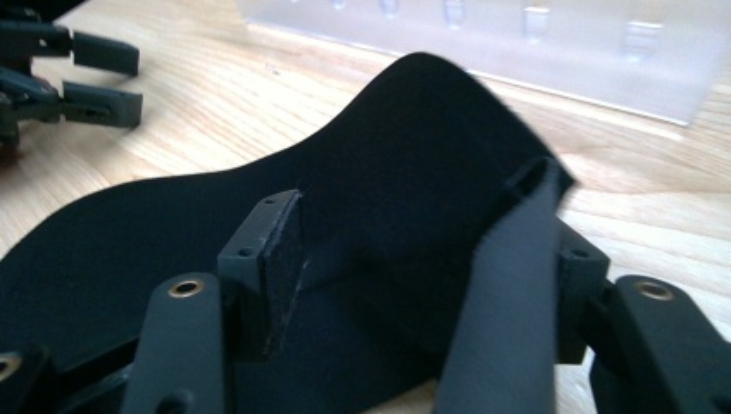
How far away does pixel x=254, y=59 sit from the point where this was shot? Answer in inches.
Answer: 10.4 inches
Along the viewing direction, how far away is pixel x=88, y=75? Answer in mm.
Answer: 309 millimetres
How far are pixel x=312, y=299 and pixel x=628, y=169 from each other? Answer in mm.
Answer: 136 millimetres
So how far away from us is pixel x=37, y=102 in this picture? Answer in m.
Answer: 0.213 metres
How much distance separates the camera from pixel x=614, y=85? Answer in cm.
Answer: 16.3 centimetres
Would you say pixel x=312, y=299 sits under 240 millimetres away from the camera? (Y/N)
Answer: Y
